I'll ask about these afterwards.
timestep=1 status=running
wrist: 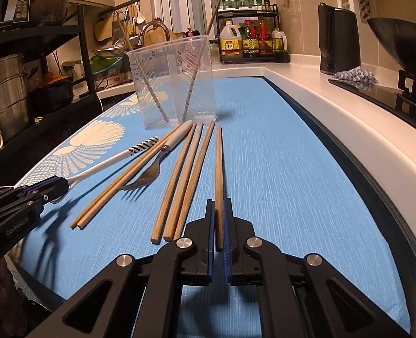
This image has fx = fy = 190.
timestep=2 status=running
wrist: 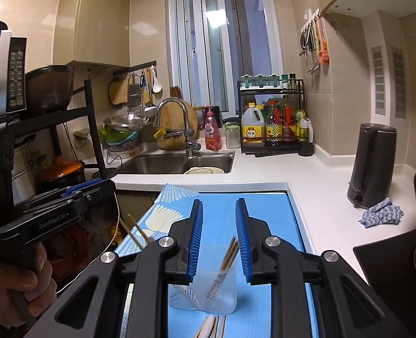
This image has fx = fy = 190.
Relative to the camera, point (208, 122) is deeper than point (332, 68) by 58.3 centimetres.
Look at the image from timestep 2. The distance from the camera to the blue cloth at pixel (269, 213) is 58.9 centimetres.
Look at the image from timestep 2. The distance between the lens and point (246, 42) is 109.5 centimetres.
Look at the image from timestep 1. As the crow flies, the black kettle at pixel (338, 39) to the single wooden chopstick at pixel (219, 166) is 57.4 centimetres.
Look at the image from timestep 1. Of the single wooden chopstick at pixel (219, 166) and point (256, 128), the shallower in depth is the single wooden chopstick at pixel (219, 166).
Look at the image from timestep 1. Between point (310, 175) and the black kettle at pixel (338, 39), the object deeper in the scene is the black kettle at pixel (338, 39).
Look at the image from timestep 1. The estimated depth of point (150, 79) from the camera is 30.6 centimetres.
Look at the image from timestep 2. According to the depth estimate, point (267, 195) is 69.4 centimetres from the camera.
